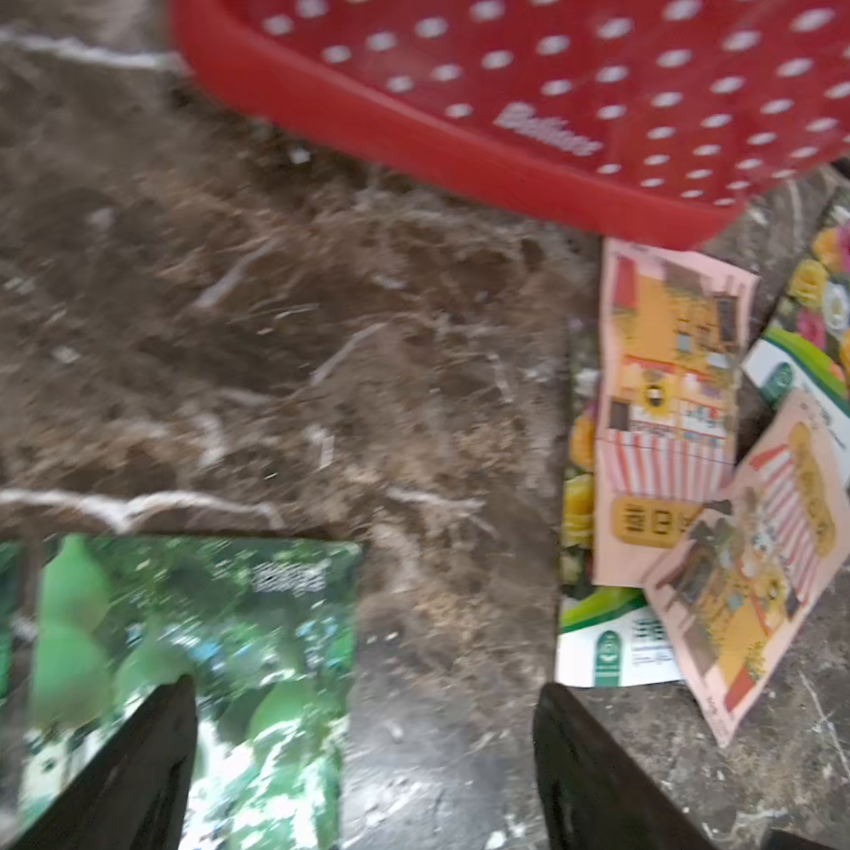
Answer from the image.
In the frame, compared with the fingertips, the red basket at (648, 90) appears higher.
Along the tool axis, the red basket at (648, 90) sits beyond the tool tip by 13.3 centimetres.
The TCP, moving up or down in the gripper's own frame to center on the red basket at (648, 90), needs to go 11.0 centimetres up.
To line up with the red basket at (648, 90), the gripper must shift right.
